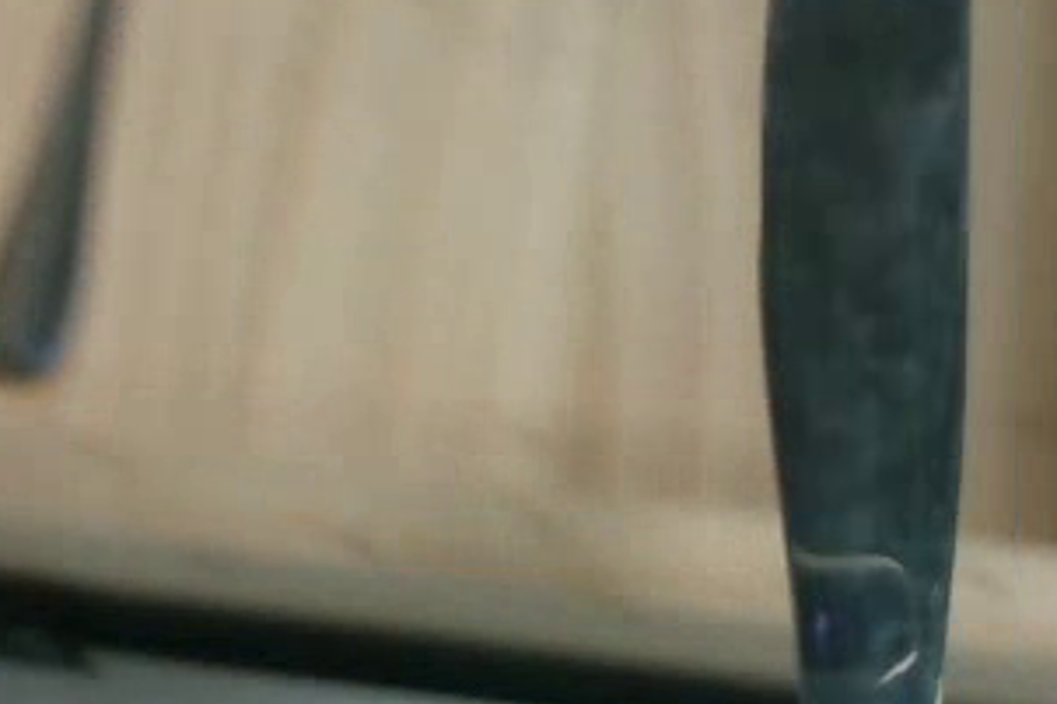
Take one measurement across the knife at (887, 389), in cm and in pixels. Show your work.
True size ~ 1.5 cm
Edges: (766, 389), (962, 390)
Size in pixels = sqrt((962 - 766)**2 + (390 - 389)**2) = 196 px
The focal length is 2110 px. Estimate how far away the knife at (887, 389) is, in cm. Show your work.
Depth = focal length * true size / size in pixels = 2110 * 1.5 / 196 = 16.1 cm
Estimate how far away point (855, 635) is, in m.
0.172
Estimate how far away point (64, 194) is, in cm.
41.8
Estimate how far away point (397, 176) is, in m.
0.415
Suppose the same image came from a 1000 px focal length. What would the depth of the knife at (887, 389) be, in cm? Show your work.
Depth = focal length * true size / size in pixels = 1000 * 1.5 / 196 = 7.7 cm
